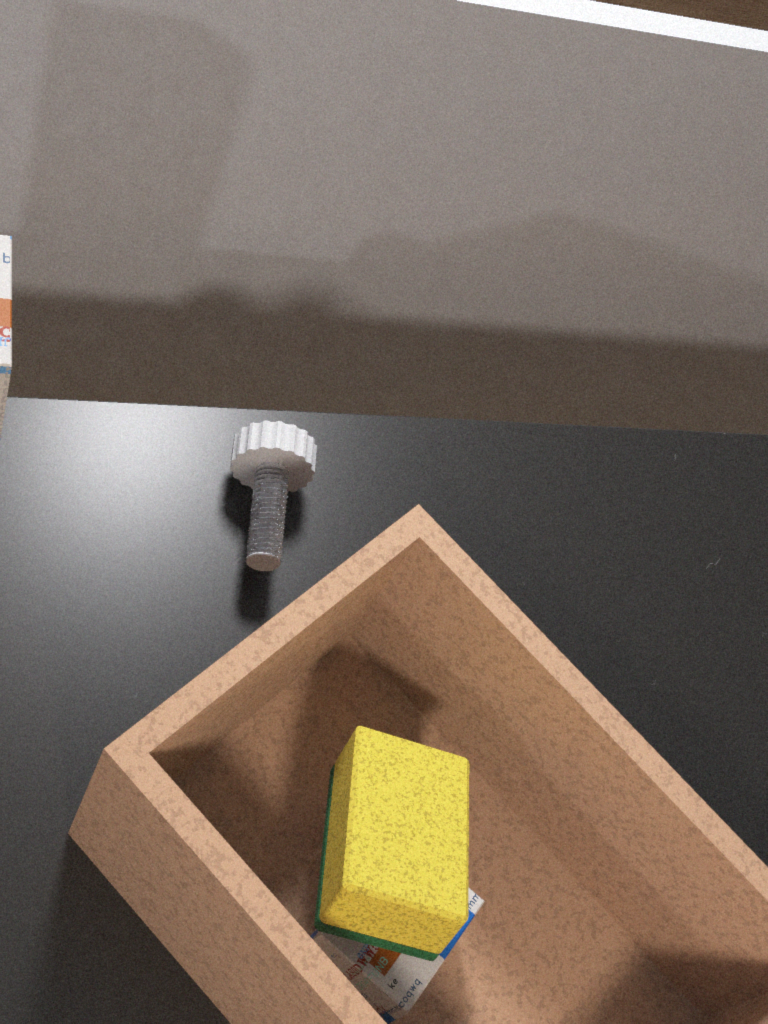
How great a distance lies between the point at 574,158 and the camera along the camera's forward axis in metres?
0.942

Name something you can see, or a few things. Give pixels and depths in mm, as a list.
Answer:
- bolt [270,479]: 754 mm

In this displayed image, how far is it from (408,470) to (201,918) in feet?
1.075

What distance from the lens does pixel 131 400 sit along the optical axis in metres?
1.122

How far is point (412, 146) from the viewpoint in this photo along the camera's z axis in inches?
35.72

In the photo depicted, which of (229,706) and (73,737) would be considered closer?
(229,706)

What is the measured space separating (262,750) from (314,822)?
0.150 ft

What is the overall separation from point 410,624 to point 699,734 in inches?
8.24

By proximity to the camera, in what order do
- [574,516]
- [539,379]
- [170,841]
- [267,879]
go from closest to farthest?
[170,841]
[267,879]
[574,516]
[539,379]

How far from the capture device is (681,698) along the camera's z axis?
0.809 m

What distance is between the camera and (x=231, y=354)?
1.086 m

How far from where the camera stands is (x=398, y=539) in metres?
0.655

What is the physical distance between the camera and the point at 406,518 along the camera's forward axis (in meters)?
0.663

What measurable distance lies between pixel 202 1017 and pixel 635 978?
0.751 ft

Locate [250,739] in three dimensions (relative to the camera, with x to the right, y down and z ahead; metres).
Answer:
(-0.069, 0.118, 0.707)

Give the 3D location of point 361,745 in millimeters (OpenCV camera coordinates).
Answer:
(-11, 110, 640)

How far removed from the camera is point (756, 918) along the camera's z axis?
0.635 meters

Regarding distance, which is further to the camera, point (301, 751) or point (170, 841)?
point (301, 751)
